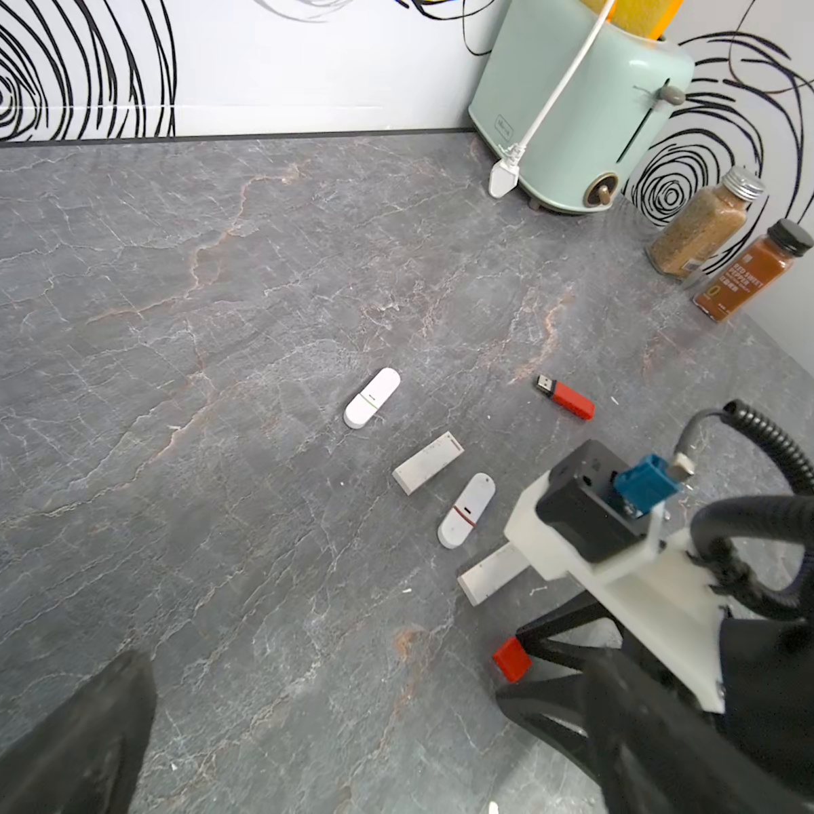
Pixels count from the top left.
> Starting from the middle of the photo, should the arm slide left or right to touch the red usb drive?
Options: left | right
right
> To protect a centred gripper from the red usb drive, on which side should a bumper pad go, left or right?
Options: right | left
right
> Were both items moved onto the same ray from the camera without changing their distances, which would be the occluded one, the red usb drive or the small red plastic cap at (511, 656)?
Options: the red usb drive | the small red plastic cap
the red usb drive
> If the camera's far clipping plane were pulled steadily inward, which of the small red plastic cap at (511, 656) or the red usb drive would get clipped first?
Options: the small red plastic cap | the red usb drive
the red usb drive
